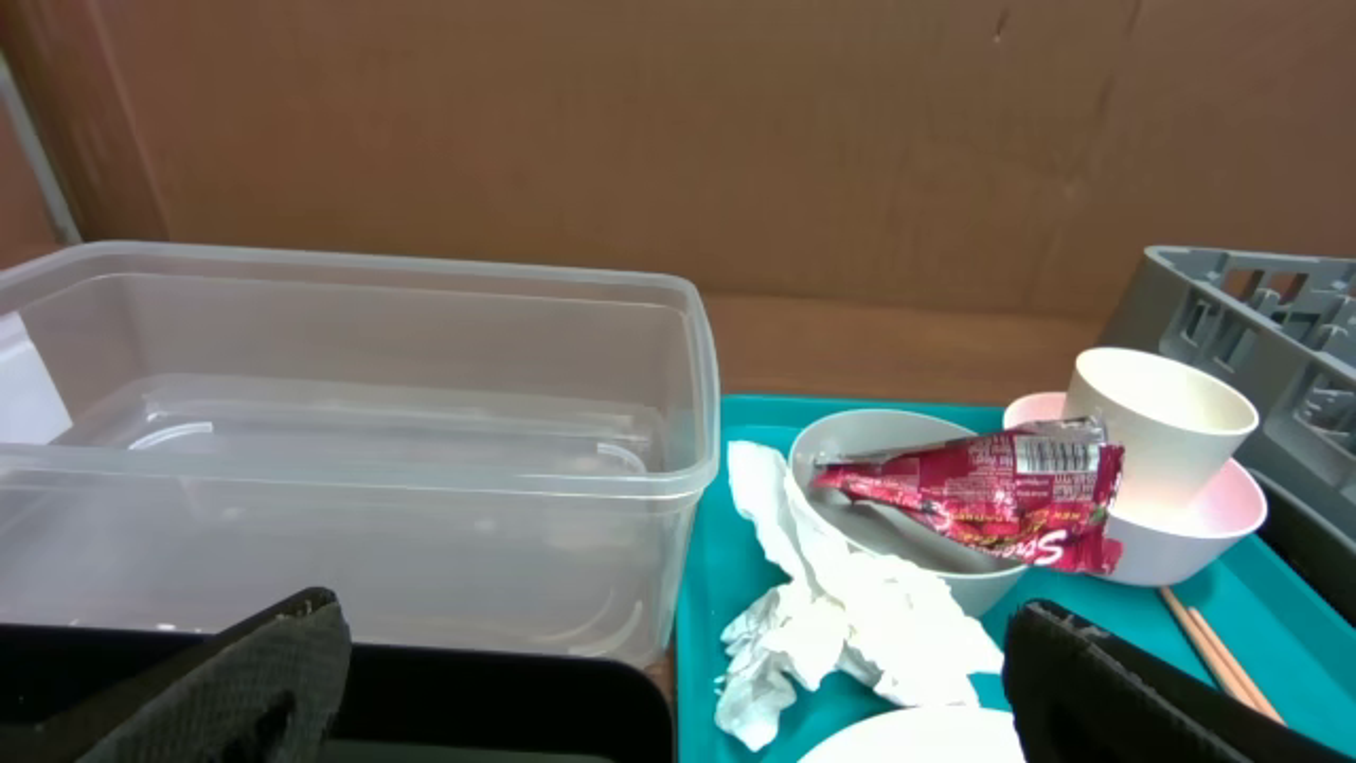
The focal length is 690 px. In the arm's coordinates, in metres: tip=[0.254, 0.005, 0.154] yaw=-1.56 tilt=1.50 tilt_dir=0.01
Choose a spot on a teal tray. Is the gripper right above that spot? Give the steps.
Teal tray: at (1287, 636)
Where the gripper would land: below the image
Gap right in the image: about 0.297 m
Gap up in the image: about 0.149 m
Image right, in the arm's axes = (cos(yaw), sin(yaw)) = (cos(-1.56), sin(-1.56)) = (0.011, -1.000)
Image up, in the arm's axes = (-sin(yaw), cos(yaw)) = (1.000, 0.011)
Move = gap right * image right + gap up * image up = 0.297 * (0.011, -1.000) + 0.149 * (1.000, 0.011) = (0.152, -0.295) m
New position = tip + move = (0.254, 0.005) + (0.152, -0.295) = (0.406, -0.290) m
Distance to move = sqrt(0.152^2 + (-0.295)^2) = 0.332 m
Lined up (within 0.02 m)? 0.332 >= 0.02, so no
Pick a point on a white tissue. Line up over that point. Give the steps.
White tissue: at (863, 615)
Where the gripper would land: below the image
Gap right in the image: about 0.082 m
Gap up in the image: about 0.116 m
Image right, in the arm's axes = (cos(yaw), sin(yaw)) = (cos(-1.56), sin(-1.56)) = (0.011, -1.000)
Image up, in the arm's axes = (-sin(yaw), cos(yaw)) = (1.000, 0.011)
Move = gap right * image right + gap up * image up = 0.082 * (0.011, -1.000) + 0.116 * (1.000, 0.011) = (0.117, -0.081) m
New position = tip + move = (0.254, 0.005) + (0.117, -0.081) = (0.371, -0.076) m
Distance to move = sqrt(0.117^2 + (-0.081)^2) = 0.142 m
Lined up already (within 0.02 m)? 0.142 >= 0.02, so no
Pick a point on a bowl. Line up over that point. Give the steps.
Bowl: at (850, 433)
Where the gripper would land: below the image
Gap right in the image: about 0.101 m
Gap up in the image: about 0.232 m
Image right, in the arm's axes = (cos(yaw), sin(yaw)) = (cos(-1.56), sin(-1.56)) = (0.011, -1.000)
Image up, in the arm's axes = (-sin(yaw), cos(yaw)) = (1.000, 0.011)
Move = gap right * image right + gap up * image up = 0.101 * (0.011, -1.000) + 0.232 * (1.000, 0.011) = (0.233, -0.098) m
New position = tip + move = (0.254, 0.005) + (0.233, -0.098) = (0.487, -0.093) m
Distance to move = sqrt(0.233^2 + (-0.098)^2) = 0.253 m
Lined up already (within 0.02 m)? 0.253 >= 0.02, so no
